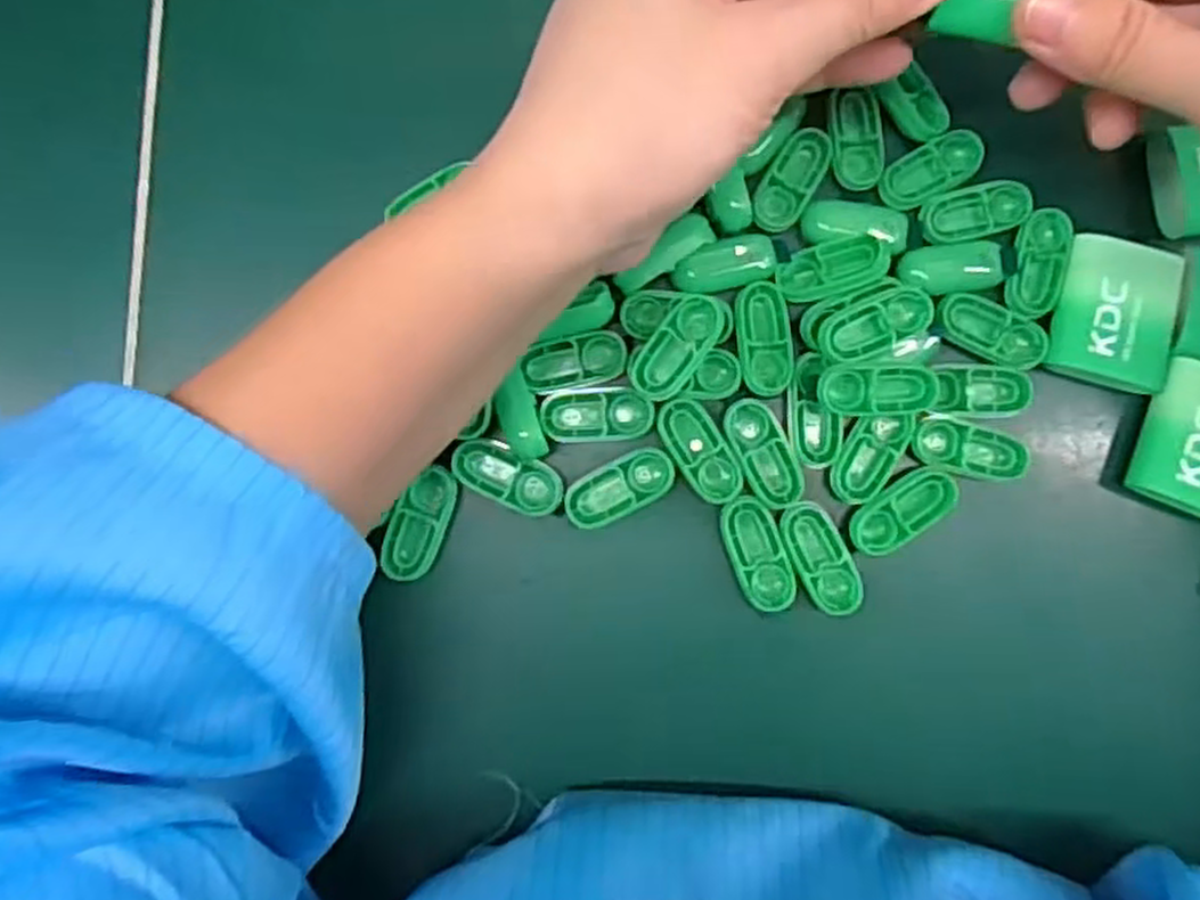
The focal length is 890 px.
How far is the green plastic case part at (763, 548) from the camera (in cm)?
27.2
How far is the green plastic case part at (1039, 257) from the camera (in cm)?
27.4
